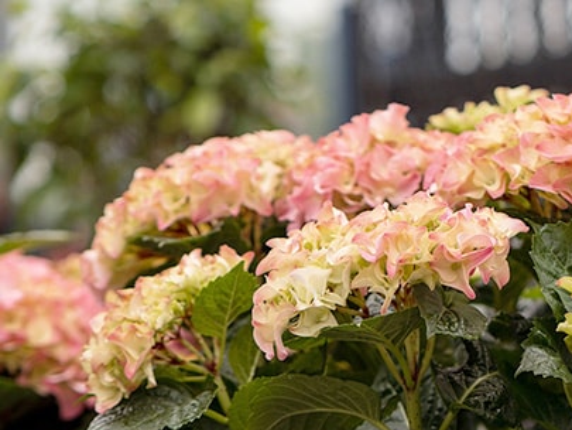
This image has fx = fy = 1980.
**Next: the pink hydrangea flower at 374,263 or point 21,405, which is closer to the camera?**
Of the pink hydrangea flower at 374,263 and point 21,405, the camera is closer to the pink hydrangea flower at 374,263.

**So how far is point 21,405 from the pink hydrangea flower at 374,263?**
The segment joining point 21,405 and the pink hydrangea flower at 374,263 has a length of 82.0 centimeters.

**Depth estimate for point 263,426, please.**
Seen from the camera, point 263,426 lies at a depth of 147.3 centimeters.

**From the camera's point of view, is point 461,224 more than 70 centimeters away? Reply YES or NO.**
YES

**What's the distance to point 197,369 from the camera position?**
The camera sees point 197,369 at a depth of 155.7 centimeters.

